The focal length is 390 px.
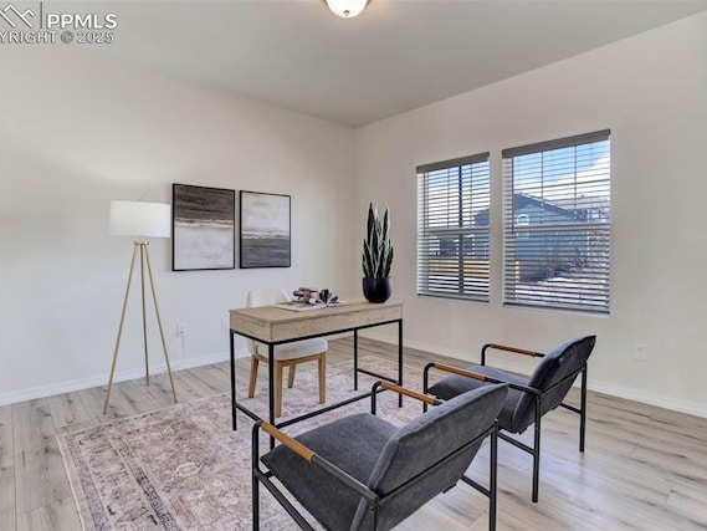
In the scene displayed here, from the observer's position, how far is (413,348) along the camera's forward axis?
4.72 metres

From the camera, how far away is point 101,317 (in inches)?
139

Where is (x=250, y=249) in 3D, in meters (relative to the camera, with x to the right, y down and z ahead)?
(-1.18, -0.18, 4.43)

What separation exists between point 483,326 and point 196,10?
3.78 metres

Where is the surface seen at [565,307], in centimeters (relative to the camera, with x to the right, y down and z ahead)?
(197, 39, 354)

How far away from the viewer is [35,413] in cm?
291

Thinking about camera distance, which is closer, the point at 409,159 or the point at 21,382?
the point at 21,382

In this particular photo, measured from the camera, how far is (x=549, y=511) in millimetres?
1784

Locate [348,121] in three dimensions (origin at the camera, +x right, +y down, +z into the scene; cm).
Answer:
(-6, -195, 522)

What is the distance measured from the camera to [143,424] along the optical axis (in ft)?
8.82

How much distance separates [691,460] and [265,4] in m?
3.95

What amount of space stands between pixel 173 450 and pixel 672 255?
12.4ft

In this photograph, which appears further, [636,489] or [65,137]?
[65,137]

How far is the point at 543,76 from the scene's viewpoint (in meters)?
3.60

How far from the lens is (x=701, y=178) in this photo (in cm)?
279

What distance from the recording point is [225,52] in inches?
133

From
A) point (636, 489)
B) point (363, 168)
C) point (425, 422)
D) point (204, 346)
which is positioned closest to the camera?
point (425, 422)

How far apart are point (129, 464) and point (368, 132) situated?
458 cm

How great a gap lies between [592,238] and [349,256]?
3.04 m

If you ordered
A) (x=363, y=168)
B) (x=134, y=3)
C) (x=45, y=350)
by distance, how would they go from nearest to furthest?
1. (x=134, y=3)
2. (x=45, y=350)
3. (x=363, y=168)

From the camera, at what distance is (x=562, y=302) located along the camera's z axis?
3559 millimetres

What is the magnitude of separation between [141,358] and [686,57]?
5218 mm
